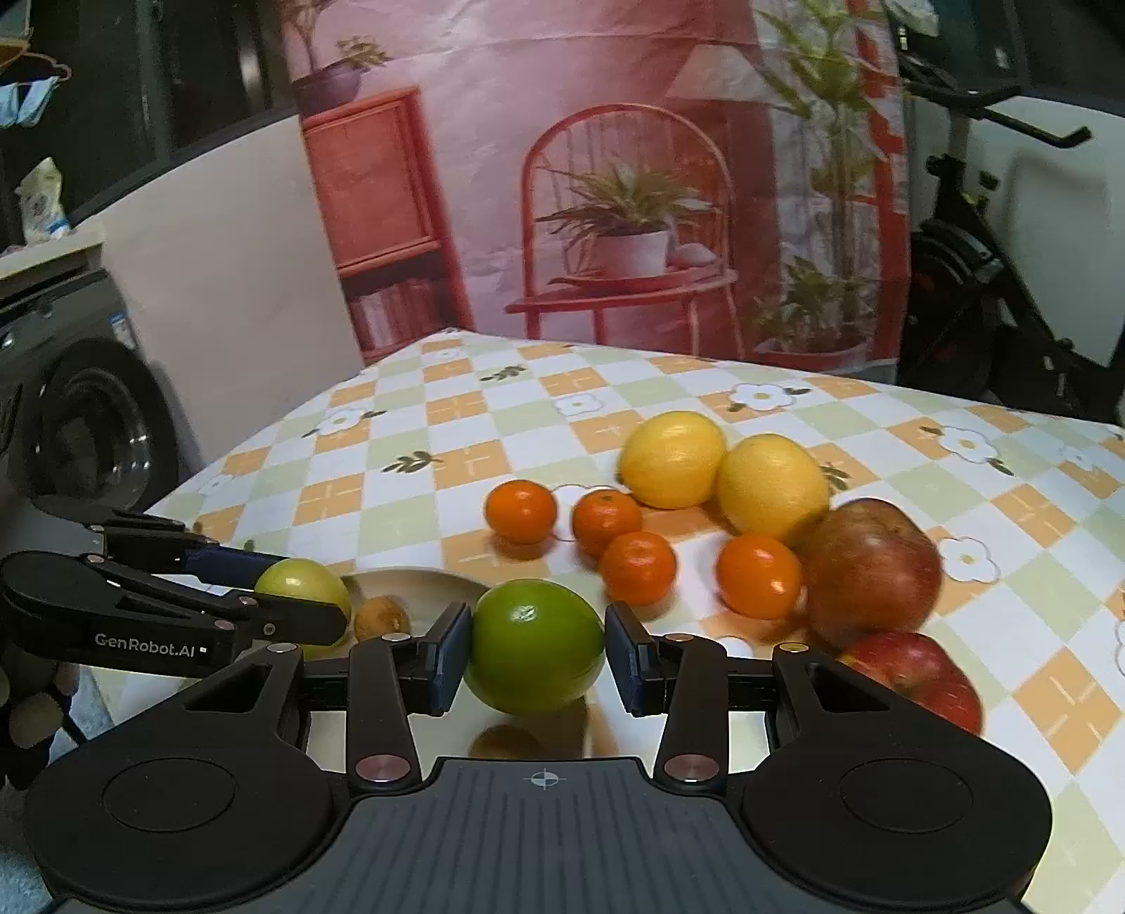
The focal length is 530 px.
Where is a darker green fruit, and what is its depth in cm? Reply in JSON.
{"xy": [537, 644], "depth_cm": 13.2}
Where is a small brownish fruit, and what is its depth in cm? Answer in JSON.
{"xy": [381, 619], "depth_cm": 22.4}
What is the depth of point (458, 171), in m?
0.761
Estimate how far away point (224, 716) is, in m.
0.061
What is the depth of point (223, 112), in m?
0.936
